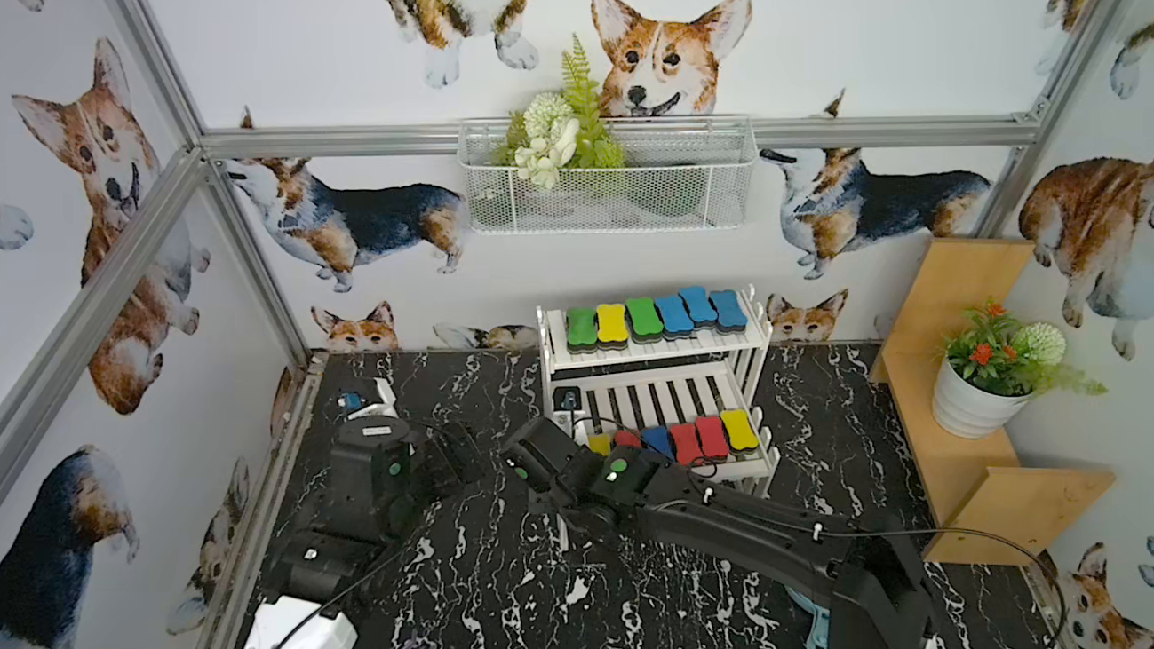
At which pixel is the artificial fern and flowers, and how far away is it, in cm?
(553, 135), 80.7 cm
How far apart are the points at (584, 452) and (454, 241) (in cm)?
57.9
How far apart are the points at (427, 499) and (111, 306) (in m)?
0.43
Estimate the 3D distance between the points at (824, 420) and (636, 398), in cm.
36.4
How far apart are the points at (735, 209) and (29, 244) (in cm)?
84.0
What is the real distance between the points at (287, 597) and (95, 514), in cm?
40.9
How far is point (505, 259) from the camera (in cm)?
113.6
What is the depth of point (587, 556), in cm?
97.3
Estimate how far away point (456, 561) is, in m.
0.97
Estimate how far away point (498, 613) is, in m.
0.92
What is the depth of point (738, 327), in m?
0.86
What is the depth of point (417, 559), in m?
0.97
